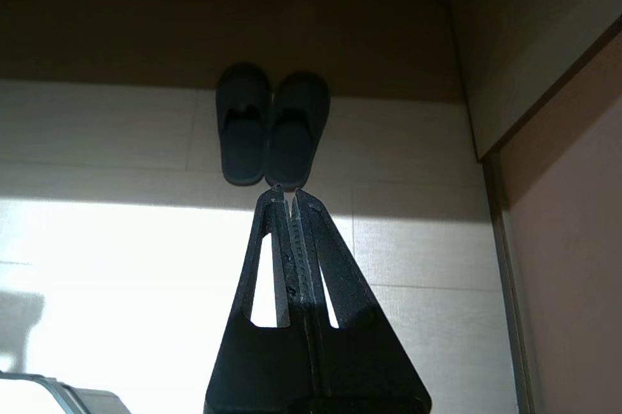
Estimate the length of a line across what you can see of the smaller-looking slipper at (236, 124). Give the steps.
True span ~ 9.1 cm
Opposite edges: (218, 124), (266, 124)
Apparent span = 266 - 218 = 48 px
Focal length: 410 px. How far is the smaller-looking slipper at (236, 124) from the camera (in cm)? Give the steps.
Distance from the camera = focal length * true span / apparent span = 410 * 9.1 / 48 = 77.7 cm
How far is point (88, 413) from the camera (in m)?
0.430
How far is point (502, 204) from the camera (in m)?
0.705
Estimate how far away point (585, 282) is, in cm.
52.8
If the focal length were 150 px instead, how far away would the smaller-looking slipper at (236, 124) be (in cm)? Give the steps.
Distance from the camera = focal length * true span / apparent span = 150 * 9.1 / 48 = 28.4 cm
